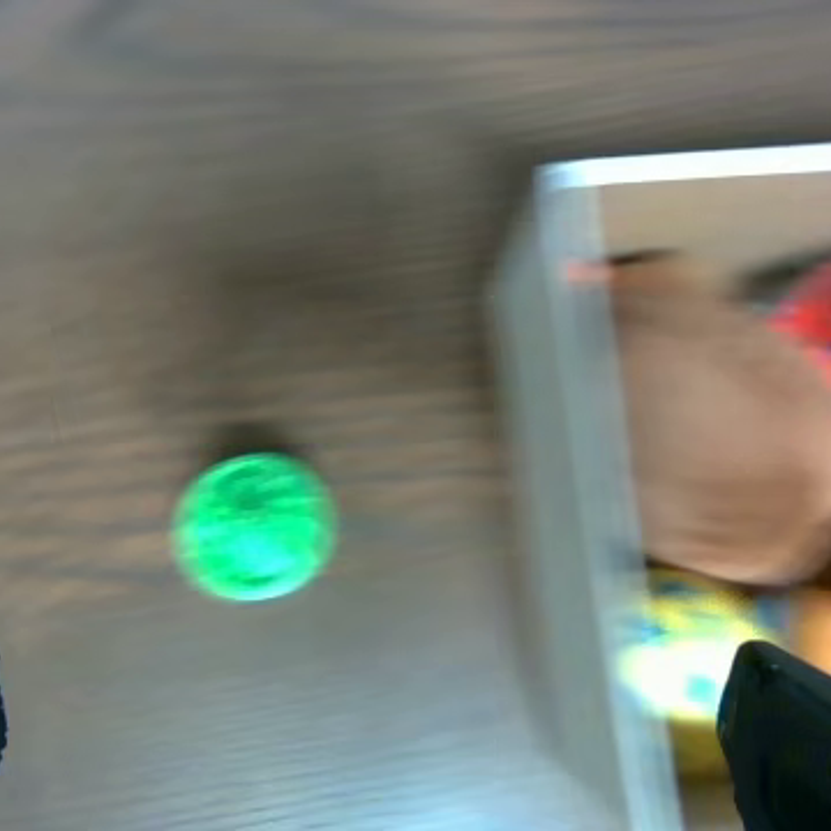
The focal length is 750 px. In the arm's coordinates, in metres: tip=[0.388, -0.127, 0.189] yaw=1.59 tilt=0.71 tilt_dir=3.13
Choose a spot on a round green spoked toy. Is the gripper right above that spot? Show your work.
Round green spoked toy: pixel (257, 515)
Spot straight below the gripper: (334, 634)
Gap right in the picture ≈ -0.028 m
Gap up in the picture ≈ 0.043 m
Picture right, in the arm's axes = (cos(yaw), sin(yaw)) = (cos(1.59), sin(1.59)) = (-0.019, 1.000)
Picture up, in the arm's axes = (-sin(yaw), cos(yaw)) = (-1.000, -0.019)
Move = gap right × picture right + gap up × picture up = -0.028 × (-0.019, 1.000) + 0.043 × (-1.000, -0.019) = (-0.042, -0.029) m
New position = tip + move = (0.388, -0.127) + (-0.042, -0.029) = (0.346, -0.156) m
Distance to move = √((-0.042)² + (-0.029)²) = 0.051 m
Lined up (within 0.02 m)? 0.051 ≥ 0.02, so no
